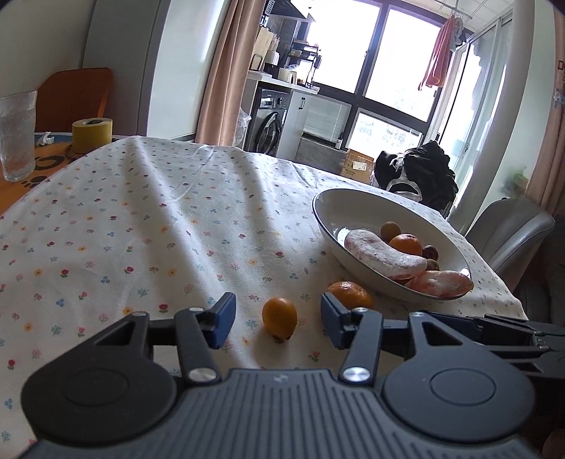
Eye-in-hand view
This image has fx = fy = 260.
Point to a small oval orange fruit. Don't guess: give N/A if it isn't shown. (279, 317)
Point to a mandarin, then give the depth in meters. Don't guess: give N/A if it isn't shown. (351, 294), 0.18 m
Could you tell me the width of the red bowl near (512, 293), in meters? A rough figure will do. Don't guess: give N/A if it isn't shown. N/A
